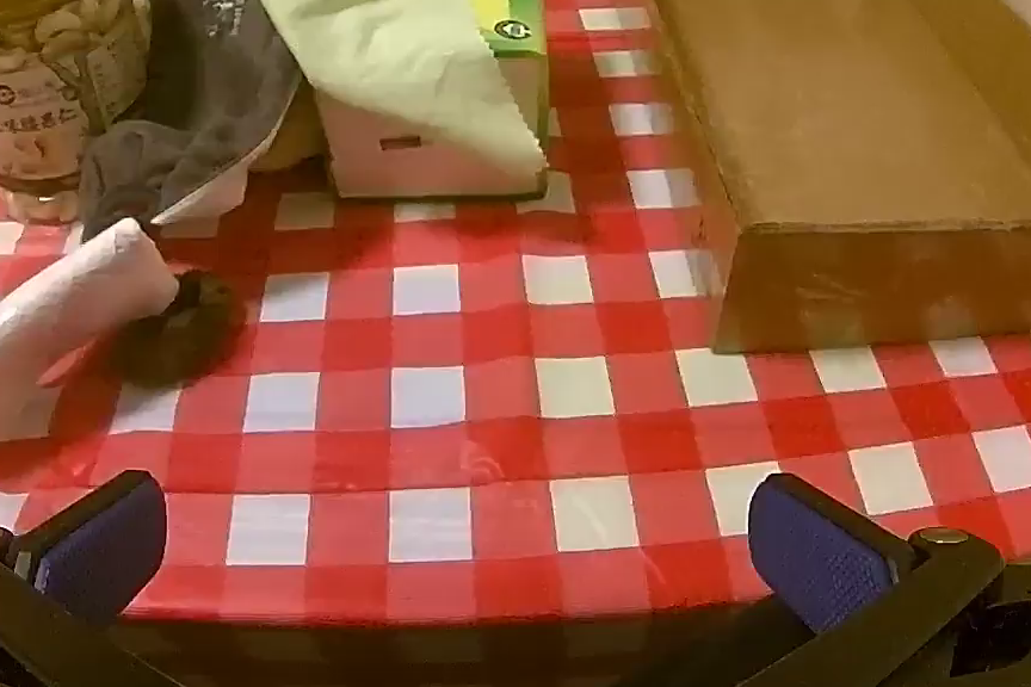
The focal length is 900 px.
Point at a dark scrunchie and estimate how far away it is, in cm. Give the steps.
Position in the image: (180, 332)
Edges: (133, 384), (229, 288)
Size in pixels = sqrt((229 - 133)^2 + (384 - 288)^2) = 136 px
Real size ≈ 5.4 cm
Depth = focal length * real size / size in pixels = 900 * 5.4 / 136 = 35.7 cm
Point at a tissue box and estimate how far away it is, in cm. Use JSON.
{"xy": [448, 159], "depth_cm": 38.1}
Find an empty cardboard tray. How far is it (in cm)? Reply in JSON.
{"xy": [878, 111], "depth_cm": 43.3}
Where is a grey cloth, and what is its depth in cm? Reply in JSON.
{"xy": [210, 75], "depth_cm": 37.7}
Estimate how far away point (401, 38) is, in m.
0.339
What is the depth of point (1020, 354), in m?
0.318
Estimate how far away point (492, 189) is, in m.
0.393
